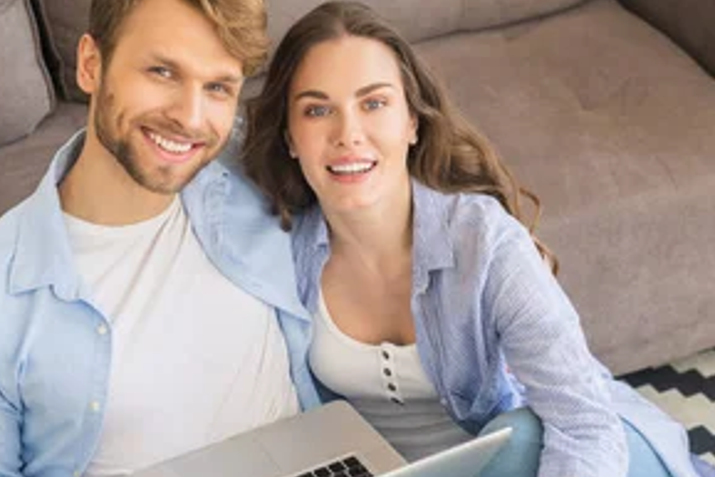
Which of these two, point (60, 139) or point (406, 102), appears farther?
point (60, 139)

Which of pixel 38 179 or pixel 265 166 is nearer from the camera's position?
pixel 265 166

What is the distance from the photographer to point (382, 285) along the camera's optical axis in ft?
5.66

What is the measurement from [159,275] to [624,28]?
118 cm

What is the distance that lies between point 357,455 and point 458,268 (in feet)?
0.77

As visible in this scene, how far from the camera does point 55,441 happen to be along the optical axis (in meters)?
1.63

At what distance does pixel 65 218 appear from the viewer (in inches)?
64.0

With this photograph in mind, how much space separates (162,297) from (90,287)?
8cm

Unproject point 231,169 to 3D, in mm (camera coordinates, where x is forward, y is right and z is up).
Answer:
(1724, -142, 78)

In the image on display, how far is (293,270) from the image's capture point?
171cm

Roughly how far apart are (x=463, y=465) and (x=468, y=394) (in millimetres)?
264

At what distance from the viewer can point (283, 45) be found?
1.65 m

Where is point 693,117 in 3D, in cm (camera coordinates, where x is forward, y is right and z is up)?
(226, 50, 18)

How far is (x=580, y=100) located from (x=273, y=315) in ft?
2.75

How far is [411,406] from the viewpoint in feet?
5.74

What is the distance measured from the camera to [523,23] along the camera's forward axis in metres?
2.59

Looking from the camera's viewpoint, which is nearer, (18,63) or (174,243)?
(174,243)

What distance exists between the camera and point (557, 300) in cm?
165

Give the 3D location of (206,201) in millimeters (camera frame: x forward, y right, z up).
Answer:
(1672, -165, 40)

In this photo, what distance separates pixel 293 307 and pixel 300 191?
0.14 meters

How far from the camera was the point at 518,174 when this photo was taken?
2.15 m
